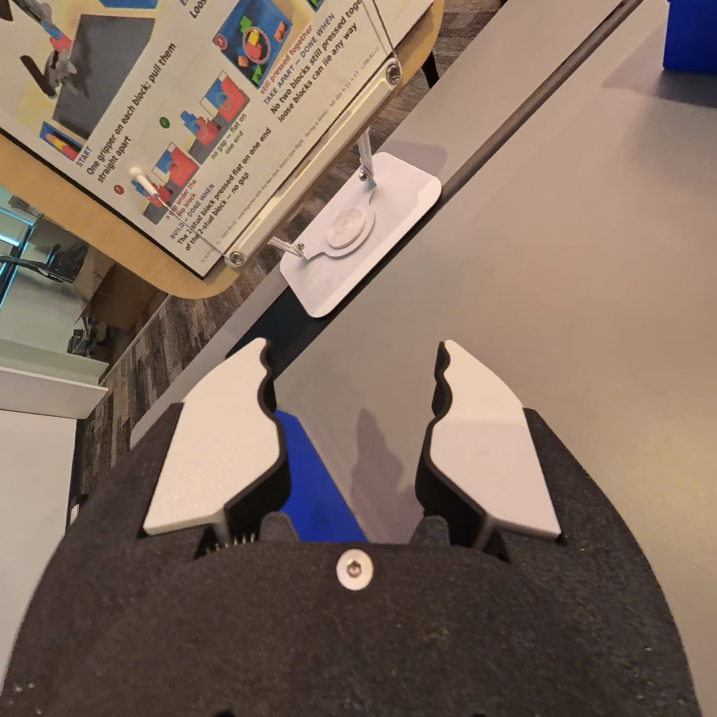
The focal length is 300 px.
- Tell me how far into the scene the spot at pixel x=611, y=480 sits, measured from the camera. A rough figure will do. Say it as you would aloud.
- Eight inches
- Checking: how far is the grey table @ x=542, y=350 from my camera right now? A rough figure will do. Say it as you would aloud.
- Nine inches
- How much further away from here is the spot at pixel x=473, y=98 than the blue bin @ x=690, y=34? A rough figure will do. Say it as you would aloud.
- Six inches
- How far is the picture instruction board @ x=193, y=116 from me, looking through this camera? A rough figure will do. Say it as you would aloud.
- Nine inches
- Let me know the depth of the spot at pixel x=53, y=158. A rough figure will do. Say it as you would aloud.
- Nine inches
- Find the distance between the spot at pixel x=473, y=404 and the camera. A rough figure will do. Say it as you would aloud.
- Four inches
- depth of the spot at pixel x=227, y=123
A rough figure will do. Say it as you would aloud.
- Nine inches
